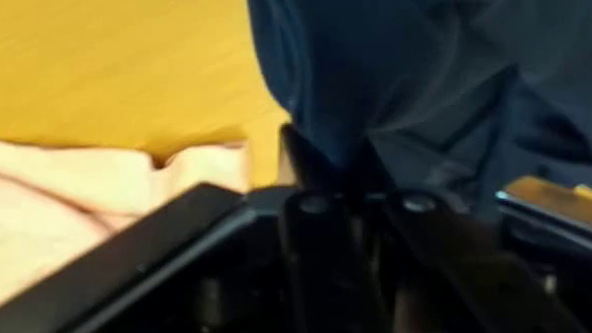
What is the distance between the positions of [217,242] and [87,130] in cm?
40.2

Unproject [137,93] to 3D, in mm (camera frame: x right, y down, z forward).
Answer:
(-106, -48, 486)

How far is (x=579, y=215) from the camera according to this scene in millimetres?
130

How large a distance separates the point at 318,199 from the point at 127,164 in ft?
1.31

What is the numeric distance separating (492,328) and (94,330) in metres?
0.05

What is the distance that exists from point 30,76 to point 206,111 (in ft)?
0.39

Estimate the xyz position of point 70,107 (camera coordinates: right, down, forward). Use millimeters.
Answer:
(-152, -40, 487)

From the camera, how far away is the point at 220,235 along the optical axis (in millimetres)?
120

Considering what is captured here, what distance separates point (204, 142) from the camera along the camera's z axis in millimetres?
509

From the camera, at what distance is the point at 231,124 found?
503 millimetres

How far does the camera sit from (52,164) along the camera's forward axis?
50.4cm

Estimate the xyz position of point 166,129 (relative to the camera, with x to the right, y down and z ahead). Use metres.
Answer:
(-0.089, -0.025, 0.501)

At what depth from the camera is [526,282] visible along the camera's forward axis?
104 millimetres

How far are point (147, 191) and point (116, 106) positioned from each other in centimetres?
6.8

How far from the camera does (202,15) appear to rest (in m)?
0.46

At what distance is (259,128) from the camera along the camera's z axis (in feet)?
1.66

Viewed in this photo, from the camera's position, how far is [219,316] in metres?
0.12
